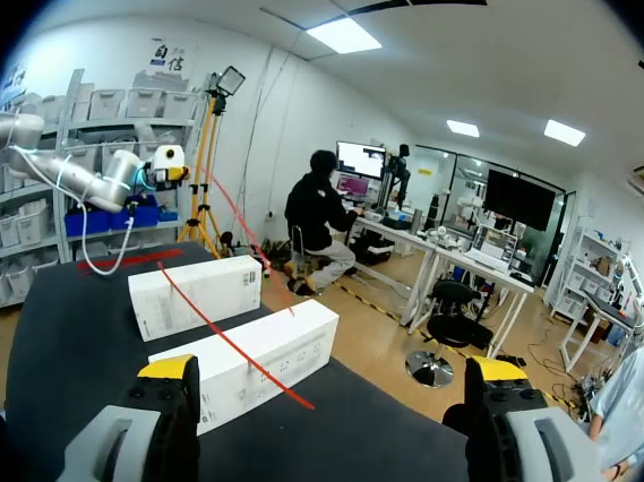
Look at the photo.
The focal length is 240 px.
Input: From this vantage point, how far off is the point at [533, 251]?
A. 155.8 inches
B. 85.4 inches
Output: A. 155.8 inches
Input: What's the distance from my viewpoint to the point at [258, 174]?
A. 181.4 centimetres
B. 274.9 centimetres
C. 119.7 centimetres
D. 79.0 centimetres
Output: B. 274.9 centimetres
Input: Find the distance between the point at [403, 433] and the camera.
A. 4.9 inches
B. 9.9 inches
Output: B. 9.9 inches
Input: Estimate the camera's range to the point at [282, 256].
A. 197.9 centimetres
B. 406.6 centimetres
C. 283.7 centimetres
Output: C. 283.7 centimetres
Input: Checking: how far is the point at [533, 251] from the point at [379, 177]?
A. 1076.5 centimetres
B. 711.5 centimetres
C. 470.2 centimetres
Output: C. 470.2 centimetres
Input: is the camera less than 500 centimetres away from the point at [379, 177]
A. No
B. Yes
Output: B. Yes
